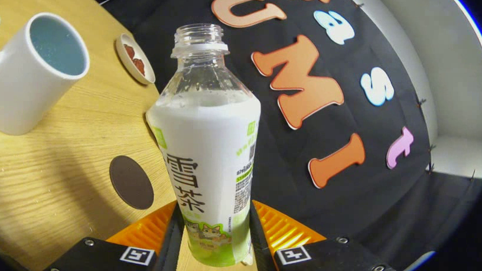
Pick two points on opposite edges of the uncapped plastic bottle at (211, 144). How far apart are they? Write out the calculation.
Real size ≈ 4.6 cm
Edge pixels: (158, 142), (255, 147)
Apparent size = √((255 − 158)² + (147 − 142)²) = 97 px
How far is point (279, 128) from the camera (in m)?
0.661
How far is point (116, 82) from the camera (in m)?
0.402
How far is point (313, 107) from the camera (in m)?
0.661
